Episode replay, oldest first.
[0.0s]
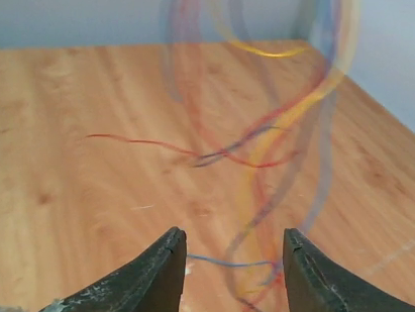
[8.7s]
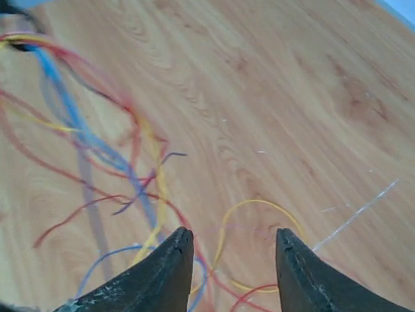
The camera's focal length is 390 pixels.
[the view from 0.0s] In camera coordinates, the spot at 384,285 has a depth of 16.1 inches.
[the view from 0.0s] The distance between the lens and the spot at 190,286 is 14.9 inches.
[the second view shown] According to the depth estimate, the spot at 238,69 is 21.2 inches from the camera.
